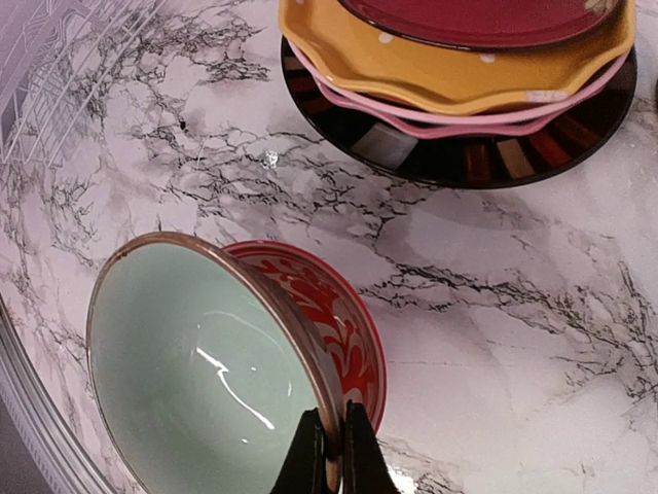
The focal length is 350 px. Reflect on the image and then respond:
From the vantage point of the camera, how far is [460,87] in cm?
13.4

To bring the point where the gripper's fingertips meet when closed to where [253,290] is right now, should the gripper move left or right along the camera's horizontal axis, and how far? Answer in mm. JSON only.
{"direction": "left", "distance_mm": 19}

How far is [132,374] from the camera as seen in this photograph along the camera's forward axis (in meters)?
0.135

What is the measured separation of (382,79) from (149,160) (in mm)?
212

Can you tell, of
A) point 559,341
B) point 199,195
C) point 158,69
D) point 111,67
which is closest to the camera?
point 559,341

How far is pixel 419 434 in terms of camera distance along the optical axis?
0.549 feet

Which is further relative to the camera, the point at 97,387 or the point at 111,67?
the point at 111,67

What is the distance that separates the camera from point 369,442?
0.073 metres

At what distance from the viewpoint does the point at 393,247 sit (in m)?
0.189

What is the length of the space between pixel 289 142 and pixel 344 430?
183 millimetres

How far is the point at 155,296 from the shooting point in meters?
0.131

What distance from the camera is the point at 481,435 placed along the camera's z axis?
15.6cm

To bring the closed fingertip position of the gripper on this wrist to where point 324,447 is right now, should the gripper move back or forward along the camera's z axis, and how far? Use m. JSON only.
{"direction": "back", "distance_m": 0.017}

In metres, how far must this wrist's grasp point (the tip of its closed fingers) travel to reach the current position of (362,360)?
0.035

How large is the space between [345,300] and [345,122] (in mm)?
100

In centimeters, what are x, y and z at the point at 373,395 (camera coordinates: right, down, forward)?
(2.0, 5.7, 12.4)

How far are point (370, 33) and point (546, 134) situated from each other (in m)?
0.101

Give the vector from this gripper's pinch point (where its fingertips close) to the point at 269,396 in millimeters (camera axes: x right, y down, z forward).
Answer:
(-23, 11, 40)

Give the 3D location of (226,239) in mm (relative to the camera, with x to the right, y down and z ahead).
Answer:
(-62, -3, 227)

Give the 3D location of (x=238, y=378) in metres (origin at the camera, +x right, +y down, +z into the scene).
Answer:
(-0.035, 0.057, 0.140)

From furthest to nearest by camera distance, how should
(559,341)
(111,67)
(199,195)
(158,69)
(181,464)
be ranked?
(111,67) → (158,69) → (199,195) → (559,341) → (181,464)

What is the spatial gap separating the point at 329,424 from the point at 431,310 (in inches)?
4.49

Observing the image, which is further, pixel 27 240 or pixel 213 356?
pixel 27 240

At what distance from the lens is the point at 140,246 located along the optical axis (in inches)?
4.33

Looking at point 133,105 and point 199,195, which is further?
point 133,105

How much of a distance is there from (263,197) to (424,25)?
0.139 m

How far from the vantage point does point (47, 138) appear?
366 millimetres
